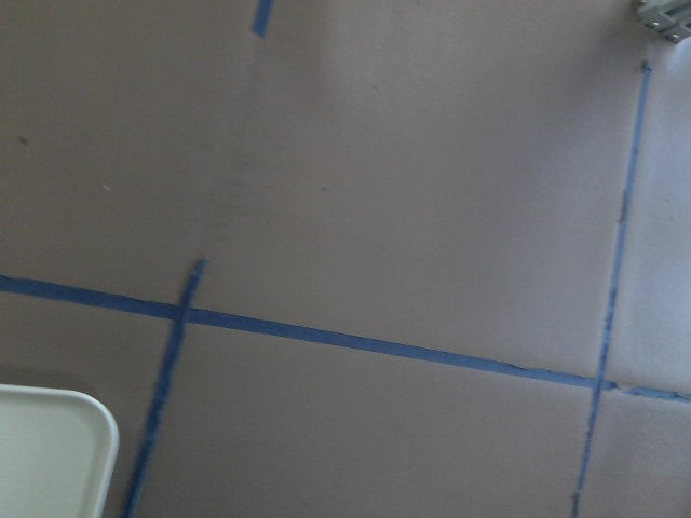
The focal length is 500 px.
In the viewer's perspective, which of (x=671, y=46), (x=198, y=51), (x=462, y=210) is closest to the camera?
(x=198, y=51)

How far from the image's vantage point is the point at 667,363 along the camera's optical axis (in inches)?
19.33

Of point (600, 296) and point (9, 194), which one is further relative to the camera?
point (600, 296)

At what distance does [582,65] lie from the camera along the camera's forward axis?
0.471 m

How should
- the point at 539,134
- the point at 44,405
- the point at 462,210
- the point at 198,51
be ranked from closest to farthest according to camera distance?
the point at 44,405, the point at 198,51, the point at 462,210, the point at 539,134

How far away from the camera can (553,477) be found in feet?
1.422

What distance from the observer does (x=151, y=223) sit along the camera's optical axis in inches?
12.90

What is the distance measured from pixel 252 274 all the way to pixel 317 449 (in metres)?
0.134

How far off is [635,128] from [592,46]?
91 mm

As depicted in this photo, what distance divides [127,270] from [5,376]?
9.1 centimetres

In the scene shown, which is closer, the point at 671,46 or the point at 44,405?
the point at 44,405

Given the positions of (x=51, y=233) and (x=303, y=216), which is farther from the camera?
(x=303, y=216)

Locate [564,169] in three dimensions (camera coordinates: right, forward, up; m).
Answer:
(0.198, 0.456, 0.084)

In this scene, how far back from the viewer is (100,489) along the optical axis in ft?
1.003

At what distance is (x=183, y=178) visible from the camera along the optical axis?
13.23 inches

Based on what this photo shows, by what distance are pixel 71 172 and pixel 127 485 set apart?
19.8cm

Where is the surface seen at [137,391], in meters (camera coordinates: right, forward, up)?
(-0.132, 0.318, -0.082)

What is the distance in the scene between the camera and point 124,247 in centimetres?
32.1

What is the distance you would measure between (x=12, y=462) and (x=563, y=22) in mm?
550

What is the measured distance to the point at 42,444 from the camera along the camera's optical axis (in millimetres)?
296

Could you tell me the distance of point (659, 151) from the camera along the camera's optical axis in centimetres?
50.2

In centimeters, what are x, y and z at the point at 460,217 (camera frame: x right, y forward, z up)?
(9.4, 41.3, 3.7)

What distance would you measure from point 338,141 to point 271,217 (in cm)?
7.8
